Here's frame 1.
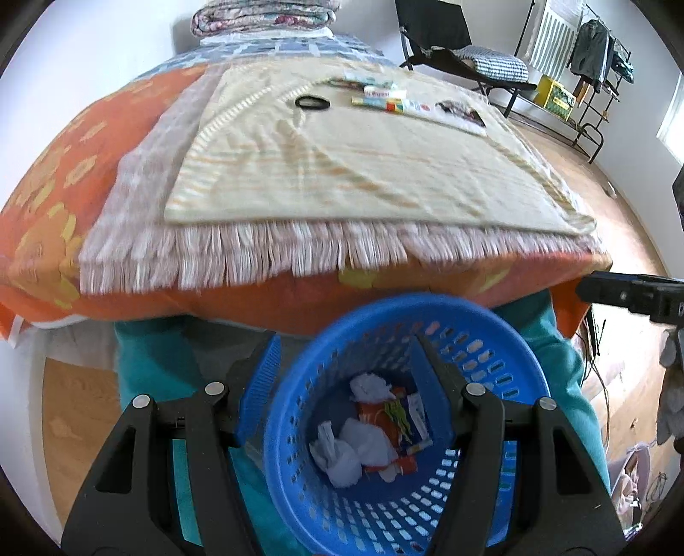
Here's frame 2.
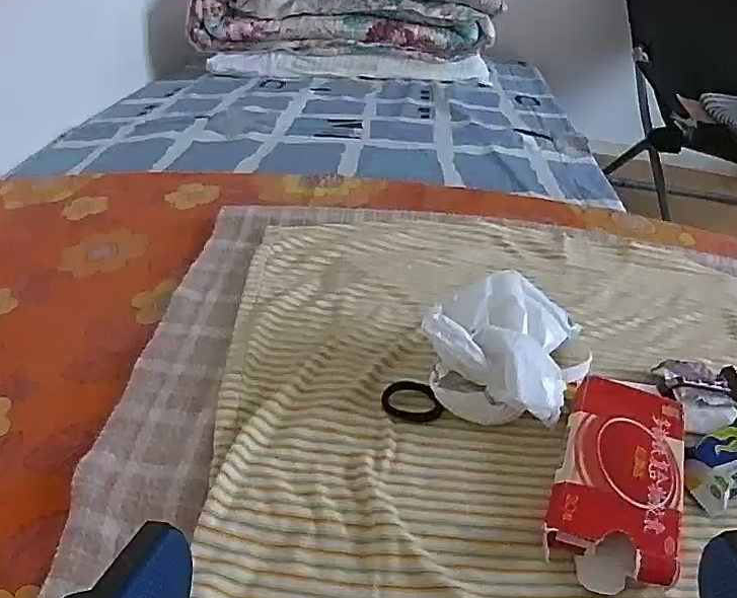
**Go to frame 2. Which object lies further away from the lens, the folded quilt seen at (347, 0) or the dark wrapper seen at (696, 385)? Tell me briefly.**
The folded quilt, I'd say.

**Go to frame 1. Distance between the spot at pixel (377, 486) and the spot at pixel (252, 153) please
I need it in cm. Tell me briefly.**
Approximately 45.4 centimetres.

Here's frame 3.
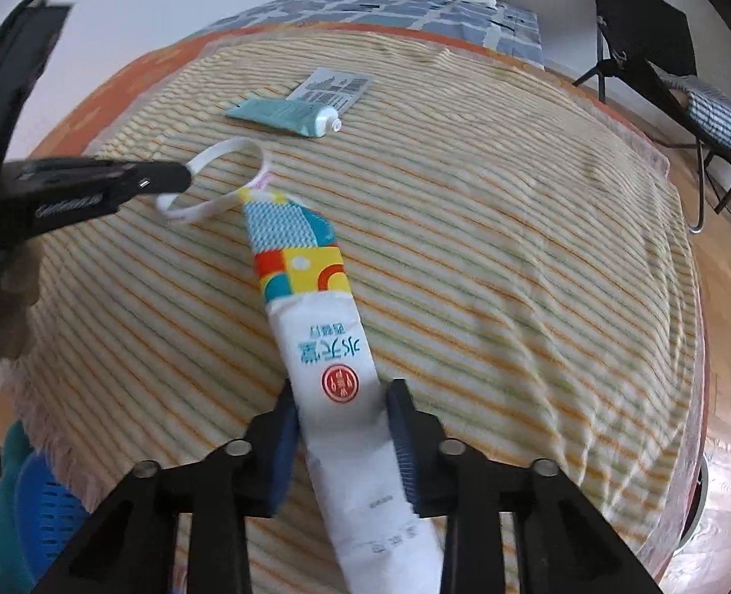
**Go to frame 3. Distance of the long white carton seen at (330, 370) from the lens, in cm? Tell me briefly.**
Roughly 11.0 centimetres.

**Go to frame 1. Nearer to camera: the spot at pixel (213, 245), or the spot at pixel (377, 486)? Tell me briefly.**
The spot at pixel (213, 245) is closer to the camera.

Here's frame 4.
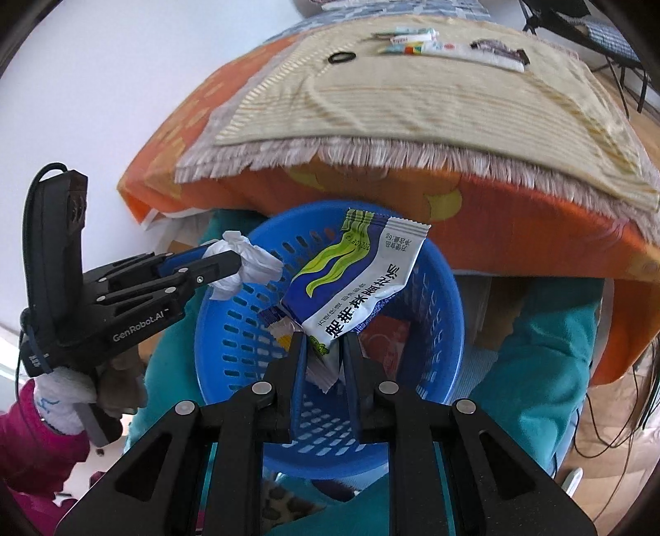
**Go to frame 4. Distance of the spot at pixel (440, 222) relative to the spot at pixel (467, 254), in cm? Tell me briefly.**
Roughly 6.7 centimetres.

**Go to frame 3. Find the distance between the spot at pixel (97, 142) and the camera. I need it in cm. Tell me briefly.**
Estimated at 24.7 centimetres.

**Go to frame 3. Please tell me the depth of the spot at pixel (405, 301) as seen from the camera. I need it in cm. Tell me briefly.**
Approximately 14.3 centimetres.

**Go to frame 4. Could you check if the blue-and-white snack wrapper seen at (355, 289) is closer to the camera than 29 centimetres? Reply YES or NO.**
YES

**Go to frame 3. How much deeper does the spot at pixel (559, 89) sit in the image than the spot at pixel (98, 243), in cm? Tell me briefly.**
About 8.9 centimetres further away.

